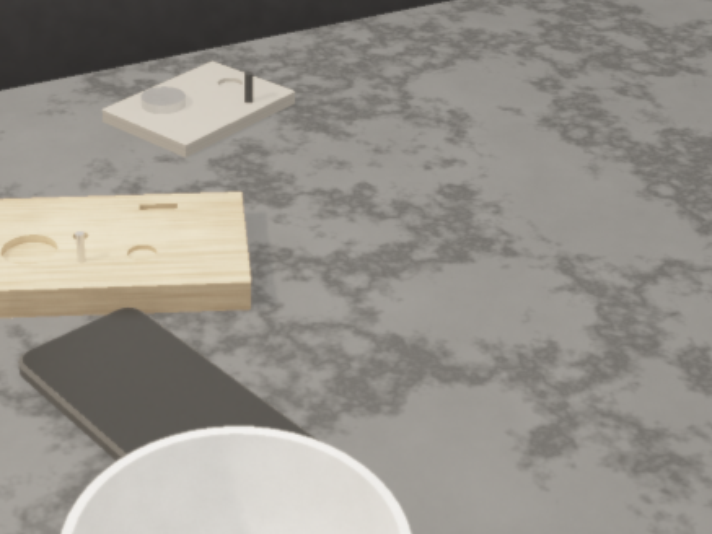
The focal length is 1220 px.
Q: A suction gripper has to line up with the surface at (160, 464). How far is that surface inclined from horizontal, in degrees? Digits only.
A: 84
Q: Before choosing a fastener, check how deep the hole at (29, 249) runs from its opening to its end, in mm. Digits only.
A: 5
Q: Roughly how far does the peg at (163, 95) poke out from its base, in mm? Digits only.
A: 6
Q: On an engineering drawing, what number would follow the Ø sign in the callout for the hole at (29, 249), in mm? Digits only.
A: 29
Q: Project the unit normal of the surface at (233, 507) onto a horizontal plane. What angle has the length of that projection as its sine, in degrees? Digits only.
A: 77
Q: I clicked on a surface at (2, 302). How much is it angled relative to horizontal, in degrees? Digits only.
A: 90
